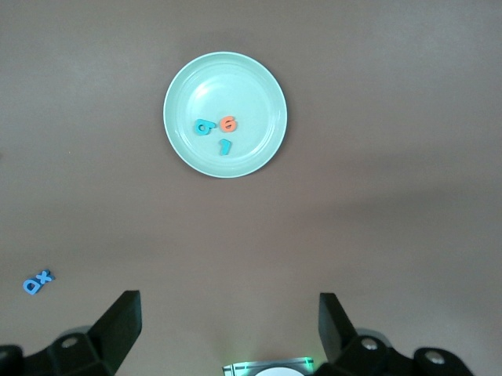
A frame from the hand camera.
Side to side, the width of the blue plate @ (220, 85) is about 19.8 cm.
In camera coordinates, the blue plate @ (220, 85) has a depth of 49.4 cm.
